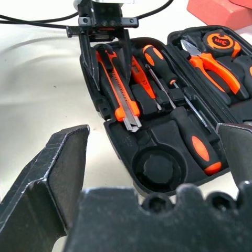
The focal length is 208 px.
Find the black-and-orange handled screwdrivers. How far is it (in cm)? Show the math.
Location: (194, 137)
Opposite edges: (175, 109), (216, 172)
Apparent size = sqrt((216 - 175)^2 + (172 - 109)^2) = 75 px
Actual size: about 8.9 cm
Depth = focal length * actual size / apparent size = 208 * 8.9 / 75 = 24.7 cm
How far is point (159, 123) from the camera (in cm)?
25.4
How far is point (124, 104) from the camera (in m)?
0.246
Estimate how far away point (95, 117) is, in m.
0.270
